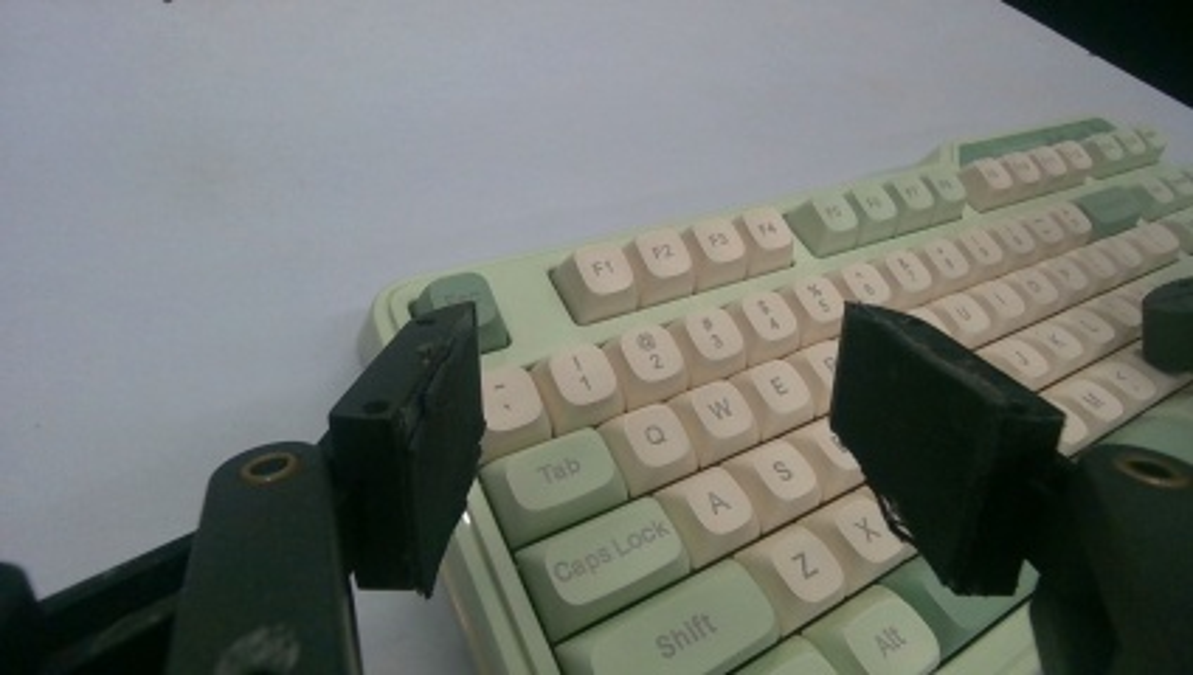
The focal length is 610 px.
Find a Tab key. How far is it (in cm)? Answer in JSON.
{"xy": [558, 473], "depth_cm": 12.5}
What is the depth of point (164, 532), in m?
0.135
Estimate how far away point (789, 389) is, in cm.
15.1
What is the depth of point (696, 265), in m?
0.171
